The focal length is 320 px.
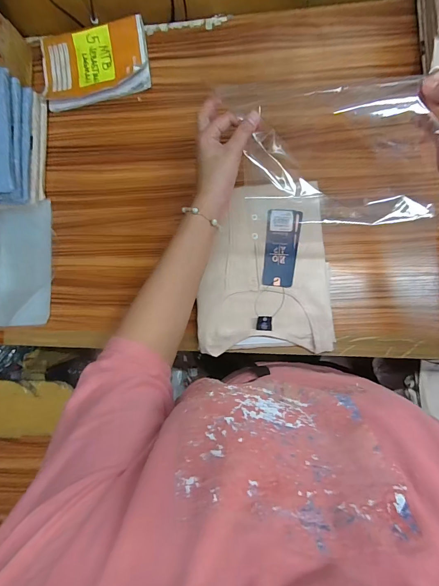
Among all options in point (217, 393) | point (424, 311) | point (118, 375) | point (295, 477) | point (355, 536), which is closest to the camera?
point (355, 536)

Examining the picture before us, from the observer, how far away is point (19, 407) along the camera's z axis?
59.1cm

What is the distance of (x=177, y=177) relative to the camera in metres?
0.601

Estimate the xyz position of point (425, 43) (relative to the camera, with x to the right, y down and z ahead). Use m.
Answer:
(0.331, -0.400, 0.498)

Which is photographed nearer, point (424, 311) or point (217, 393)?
point (217, 393)

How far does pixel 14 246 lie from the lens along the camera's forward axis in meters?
0.623

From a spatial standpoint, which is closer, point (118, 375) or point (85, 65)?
point (118, 375)

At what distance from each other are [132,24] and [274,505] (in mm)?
769

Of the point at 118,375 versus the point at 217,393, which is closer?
the point at 217,393

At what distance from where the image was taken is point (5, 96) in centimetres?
54.7

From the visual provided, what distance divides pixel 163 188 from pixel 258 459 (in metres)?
0.505

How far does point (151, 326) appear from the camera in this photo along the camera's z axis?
363 millimetres

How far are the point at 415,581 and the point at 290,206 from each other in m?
0.442

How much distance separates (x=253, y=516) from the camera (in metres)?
0.190

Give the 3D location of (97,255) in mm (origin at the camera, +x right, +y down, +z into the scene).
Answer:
(-229, -71, 618)

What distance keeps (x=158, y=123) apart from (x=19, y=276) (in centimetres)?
38.2

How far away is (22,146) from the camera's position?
57.8 centimetres

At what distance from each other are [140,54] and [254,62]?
0.213 m

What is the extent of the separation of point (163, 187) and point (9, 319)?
37.1 cm

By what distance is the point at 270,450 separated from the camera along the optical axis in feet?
0.766

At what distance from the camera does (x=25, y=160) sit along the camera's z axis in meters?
0.582

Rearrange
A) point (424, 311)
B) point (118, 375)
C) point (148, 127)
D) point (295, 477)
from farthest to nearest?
1. point (148, 127)
2. point (424, 311)
3. point (118, 375)
4. point (295, 477)

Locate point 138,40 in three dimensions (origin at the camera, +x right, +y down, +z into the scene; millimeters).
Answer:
(-149, -470, 596)
